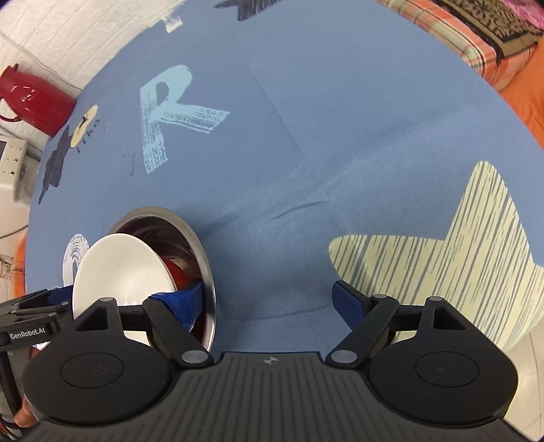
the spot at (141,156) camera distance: 27.7 cm
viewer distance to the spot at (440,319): 7.3 cm
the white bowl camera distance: 15.8 cm
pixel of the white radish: can't see any white radish
